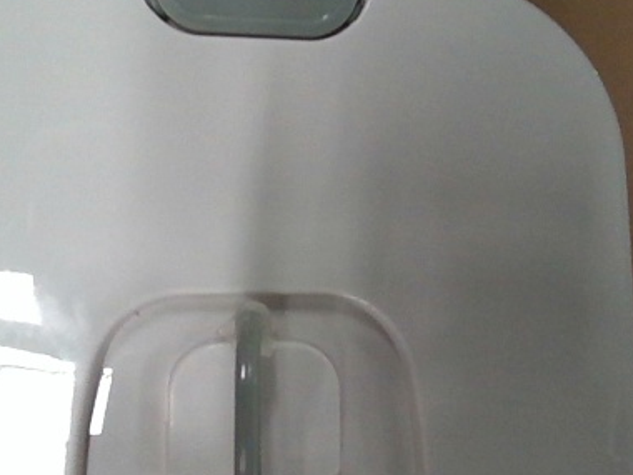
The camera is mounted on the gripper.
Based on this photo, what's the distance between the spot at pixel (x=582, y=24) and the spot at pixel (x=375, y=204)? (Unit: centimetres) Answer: 24.8 centimetres
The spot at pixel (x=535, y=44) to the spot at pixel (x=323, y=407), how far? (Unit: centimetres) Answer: 13.0 centimetres
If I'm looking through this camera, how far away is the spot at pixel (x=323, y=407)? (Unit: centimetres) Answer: 18.9 centimetres
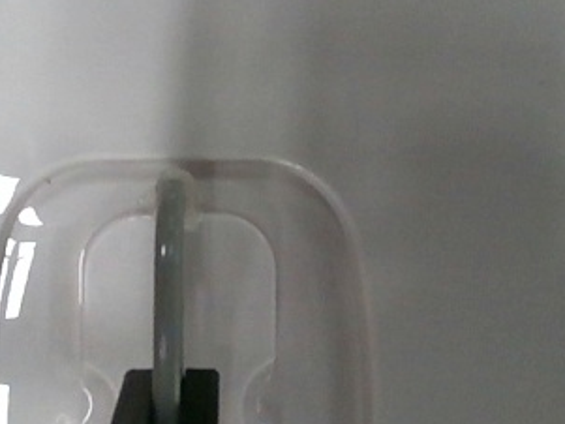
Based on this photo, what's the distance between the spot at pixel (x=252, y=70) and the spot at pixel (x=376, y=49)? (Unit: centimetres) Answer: 3.6 centimetres
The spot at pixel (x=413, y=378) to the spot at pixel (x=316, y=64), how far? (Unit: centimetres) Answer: 9.0 centimetres
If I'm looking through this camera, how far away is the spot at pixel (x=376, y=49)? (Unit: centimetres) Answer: 20.7 centimetres
